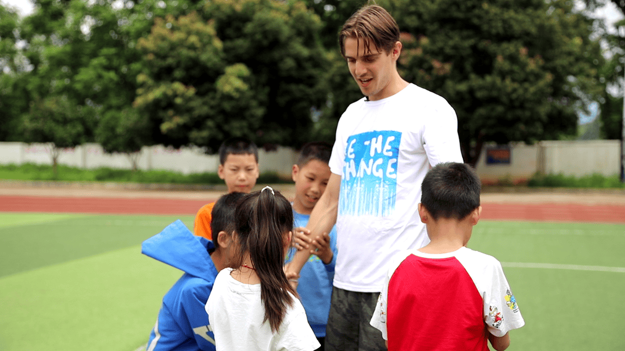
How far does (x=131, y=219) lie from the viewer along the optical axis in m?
11.3

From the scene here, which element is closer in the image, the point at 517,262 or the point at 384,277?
the point at 384,277

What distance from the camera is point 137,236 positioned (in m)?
8.98

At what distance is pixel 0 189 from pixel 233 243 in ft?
69.4

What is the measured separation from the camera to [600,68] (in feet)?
83.2

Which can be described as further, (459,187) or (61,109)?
(61,109)

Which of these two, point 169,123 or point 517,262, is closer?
point 517,262

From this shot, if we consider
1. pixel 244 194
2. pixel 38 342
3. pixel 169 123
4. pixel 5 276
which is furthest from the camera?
pixel 169 123

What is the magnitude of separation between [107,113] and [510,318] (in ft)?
84.2

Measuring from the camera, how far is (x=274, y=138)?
66.3 feet

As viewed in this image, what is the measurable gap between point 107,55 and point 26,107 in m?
12.9

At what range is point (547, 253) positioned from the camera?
24.0 feet

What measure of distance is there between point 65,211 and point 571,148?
18.6 meters

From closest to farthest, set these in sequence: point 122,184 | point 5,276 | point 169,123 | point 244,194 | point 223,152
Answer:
point 244,194 < point 223,152 < point 5,276 < point 169,123 < point 122,184

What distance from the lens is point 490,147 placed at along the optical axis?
2174 cm

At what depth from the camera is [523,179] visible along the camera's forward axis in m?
21.4

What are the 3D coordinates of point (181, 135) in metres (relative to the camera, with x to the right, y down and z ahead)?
(-4.72, -1.44, 19.20)

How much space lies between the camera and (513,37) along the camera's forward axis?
17450 millimetres

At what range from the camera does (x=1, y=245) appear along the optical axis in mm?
8283

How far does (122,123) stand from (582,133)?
30.9 m

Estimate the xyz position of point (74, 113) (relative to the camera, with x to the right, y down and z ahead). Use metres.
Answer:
(-10.82, -2.83, 24.30)

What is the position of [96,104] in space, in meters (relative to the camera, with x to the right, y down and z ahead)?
(-11.72, -3.85, 29.04)

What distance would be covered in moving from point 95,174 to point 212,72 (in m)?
9.68
